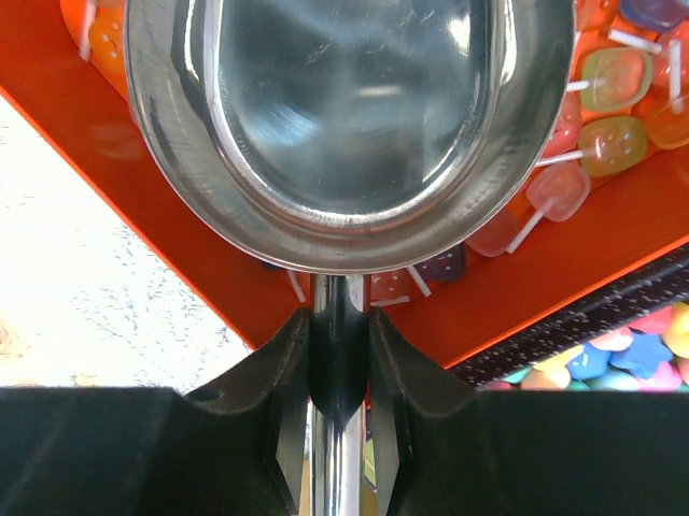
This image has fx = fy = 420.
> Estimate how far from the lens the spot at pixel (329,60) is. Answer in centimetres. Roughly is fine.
10
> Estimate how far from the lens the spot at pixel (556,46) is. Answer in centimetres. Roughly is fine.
10
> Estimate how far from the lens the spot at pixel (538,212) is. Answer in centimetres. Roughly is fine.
17
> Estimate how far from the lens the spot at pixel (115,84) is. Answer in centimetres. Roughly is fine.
16
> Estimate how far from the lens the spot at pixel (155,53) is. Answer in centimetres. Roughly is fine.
10
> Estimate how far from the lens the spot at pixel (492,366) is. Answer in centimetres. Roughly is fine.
15
